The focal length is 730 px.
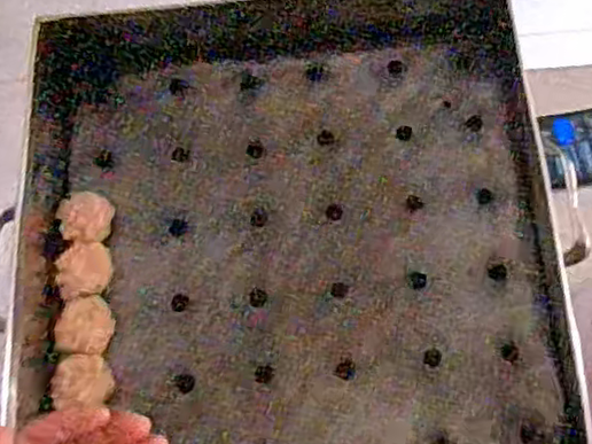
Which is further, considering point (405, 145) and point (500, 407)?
point (405, 145)

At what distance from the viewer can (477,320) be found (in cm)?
59.5

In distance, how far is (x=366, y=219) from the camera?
63.7 centimetres

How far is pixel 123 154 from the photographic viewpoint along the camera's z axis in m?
0.635

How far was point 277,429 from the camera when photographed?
0.598 m

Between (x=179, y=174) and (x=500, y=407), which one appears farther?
(x=179, y=174)

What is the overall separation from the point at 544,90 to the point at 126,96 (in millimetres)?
435

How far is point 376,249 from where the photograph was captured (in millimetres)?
630

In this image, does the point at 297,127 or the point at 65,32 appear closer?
the point at 65,32

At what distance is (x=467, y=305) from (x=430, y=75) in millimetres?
205

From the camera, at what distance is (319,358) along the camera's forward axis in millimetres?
609

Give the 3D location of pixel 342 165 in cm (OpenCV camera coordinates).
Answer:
(4.2, -5.0, 65.3)

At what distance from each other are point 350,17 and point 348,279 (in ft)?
0.752

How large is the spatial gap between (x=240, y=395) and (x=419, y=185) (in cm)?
22.7

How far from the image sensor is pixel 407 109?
25.53 inches

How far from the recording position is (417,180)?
0.638 meters

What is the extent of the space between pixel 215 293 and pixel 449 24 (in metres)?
0.305

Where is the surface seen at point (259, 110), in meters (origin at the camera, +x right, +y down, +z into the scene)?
(-0.031, -0.100, 0.658)

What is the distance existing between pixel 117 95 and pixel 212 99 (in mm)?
78

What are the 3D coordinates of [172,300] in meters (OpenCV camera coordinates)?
(-0.098, 0.063, 0.630)

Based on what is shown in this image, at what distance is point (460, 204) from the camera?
0.623 m
